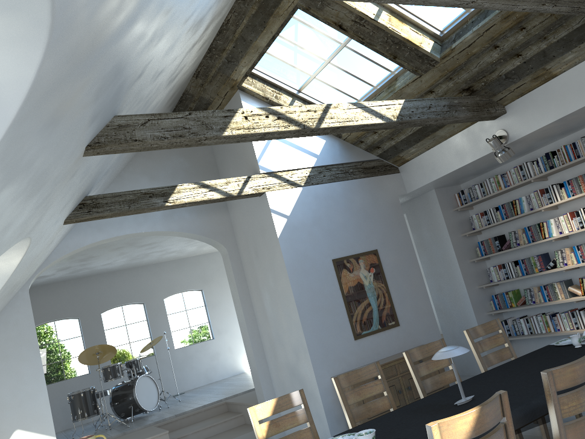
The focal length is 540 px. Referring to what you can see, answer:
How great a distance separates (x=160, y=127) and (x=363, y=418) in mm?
2776

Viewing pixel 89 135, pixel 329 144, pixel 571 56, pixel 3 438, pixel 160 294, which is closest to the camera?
pixel 89 135

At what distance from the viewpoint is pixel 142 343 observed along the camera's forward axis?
11.8m

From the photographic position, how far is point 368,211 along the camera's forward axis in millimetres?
7313

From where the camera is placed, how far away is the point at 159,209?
6155 millimetres

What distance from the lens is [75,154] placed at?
3.73 meters

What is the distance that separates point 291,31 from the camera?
20.2 ft

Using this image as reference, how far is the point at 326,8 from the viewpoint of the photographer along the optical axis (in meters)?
5.35

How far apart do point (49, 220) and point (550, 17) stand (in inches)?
190

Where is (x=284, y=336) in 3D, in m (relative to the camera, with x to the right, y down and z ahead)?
(-0.11, 1.50, 6.85)

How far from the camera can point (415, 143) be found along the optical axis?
23.4 feet

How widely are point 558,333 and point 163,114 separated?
5636mm

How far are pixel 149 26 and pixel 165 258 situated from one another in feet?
30.9

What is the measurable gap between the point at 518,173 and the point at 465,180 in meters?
0.93

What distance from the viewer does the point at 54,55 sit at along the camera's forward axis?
81.1 inches

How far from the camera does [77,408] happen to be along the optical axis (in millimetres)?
8781

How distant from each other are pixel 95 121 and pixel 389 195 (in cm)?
484

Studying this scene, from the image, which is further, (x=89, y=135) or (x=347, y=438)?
(x=89, y=135)

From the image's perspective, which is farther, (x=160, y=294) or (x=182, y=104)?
(x=160, y=294)

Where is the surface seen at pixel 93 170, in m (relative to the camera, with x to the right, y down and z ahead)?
(-1.84, -0.45, 4.94)

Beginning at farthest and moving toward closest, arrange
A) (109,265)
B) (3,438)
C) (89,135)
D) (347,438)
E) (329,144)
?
1. (109,265)
2. (329,144)
3. (3,438)
4. (89,135)
5. (347,438)

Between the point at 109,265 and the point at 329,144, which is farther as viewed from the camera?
the point at 109,265

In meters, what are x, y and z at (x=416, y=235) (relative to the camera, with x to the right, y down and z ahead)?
(1.96, 0.26, 8.45)
